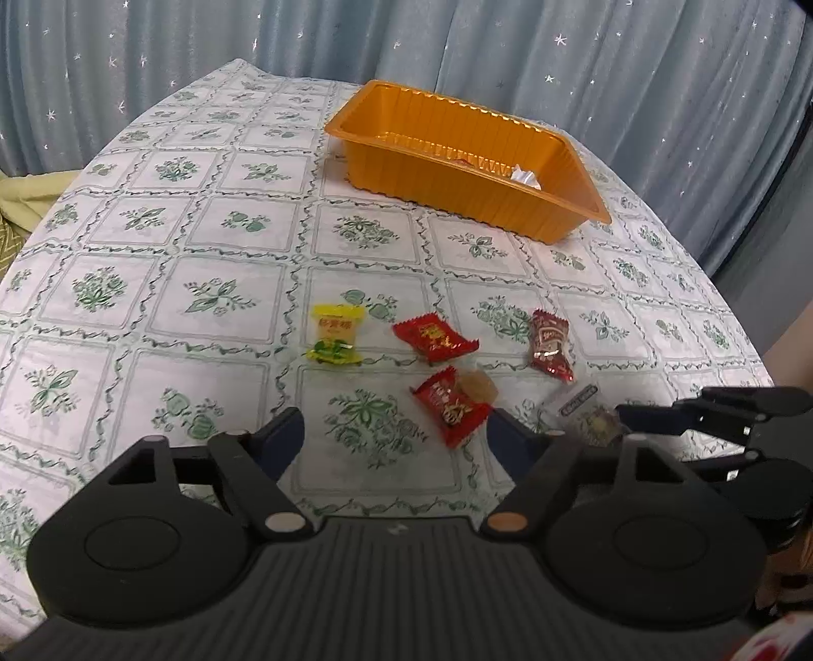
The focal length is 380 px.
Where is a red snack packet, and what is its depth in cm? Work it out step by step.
Location: (458, 416)
Opposite edges: (425, 380), (473, 431)
Size in pixels = √((473 − 425)² + (431 − 380)²) = 70 px
True size ≈ 3.9 cm
Distance from the camera = focal length × true size ÷ size in pixels = 380 × 3.9 ÷ 70 = 21.2 cm
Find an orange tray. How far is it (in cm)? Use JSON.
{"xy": [407, 152], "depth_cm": 28.9}
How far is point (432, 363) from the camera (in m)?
0.231
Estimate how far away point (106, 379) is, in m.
0.172
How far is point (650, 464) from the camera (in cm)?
7.2
